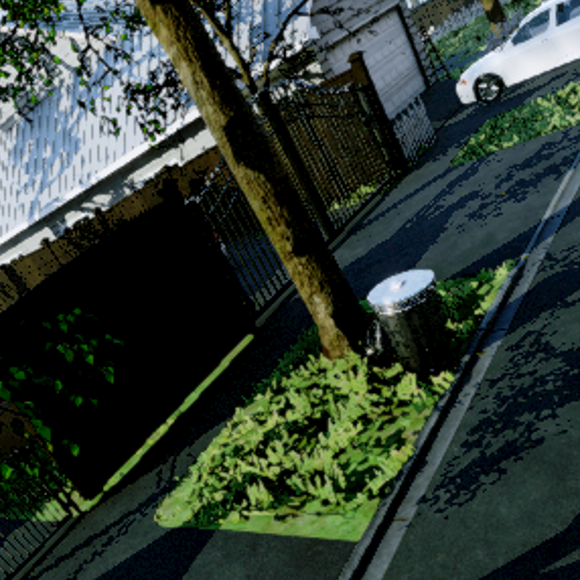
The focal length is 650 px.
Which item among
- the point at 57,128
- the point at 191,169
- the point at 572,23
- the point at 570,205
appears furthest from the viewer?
the point at 57,128

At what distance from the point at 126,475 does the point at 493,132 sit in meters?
10.8

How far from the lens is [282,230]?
24.5 ft

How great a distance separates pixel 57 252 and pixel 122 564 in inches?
726

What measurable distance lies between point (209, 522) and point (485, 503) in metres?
2.68

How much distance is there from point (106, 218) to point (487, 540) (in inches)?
723

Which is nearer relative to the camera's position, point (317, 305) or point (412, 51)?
point (317, 305)

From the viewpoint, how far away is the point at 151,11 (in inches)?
275

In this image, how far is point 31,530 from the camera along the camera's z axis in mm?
7609

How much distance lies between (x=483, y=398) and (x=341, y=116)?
9.29 metres

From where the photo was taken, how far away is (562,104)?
13.2 meters

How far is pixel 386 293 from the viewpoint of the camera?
6.57 m

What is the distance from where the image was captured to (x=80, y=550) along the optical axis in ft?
21.6

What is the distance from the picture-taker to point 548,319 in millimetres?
6636

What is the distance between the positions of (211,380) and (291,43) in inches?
421

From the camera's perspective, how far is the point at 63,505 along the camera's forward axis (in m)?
7.28

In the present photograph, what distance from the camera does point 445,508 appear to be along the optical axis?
15.5ft

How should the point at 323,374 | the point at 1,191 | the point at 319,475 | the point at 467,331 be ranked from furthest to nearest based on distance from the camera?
the point at 1,191 > the point at 323,374 > the point at 467,331 > the point at 319,475

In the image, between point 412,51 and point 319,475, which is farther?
point 412,51

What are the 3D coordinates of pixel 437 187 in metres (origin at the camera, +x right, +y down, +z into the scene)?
(2.70, -1.76, 12.99)

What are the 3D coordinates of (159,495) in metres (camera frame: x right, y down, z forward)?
(-1.47, 2.30, 6.88)

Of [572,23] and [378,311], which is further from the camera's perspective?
[572,23]

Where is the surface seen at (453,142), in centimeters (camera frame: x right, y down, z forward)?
(359, -309, 1580)
